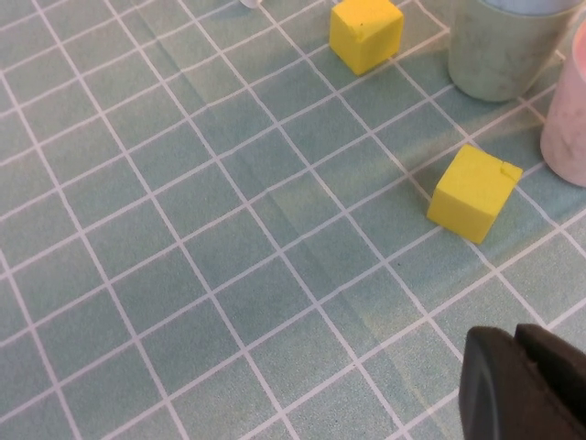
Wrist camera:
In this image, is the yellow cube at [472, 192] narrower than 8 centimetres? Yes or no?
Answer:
Yes
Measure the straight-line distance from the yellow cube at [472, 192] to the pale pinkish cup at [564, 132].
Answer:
6.4 centimetres
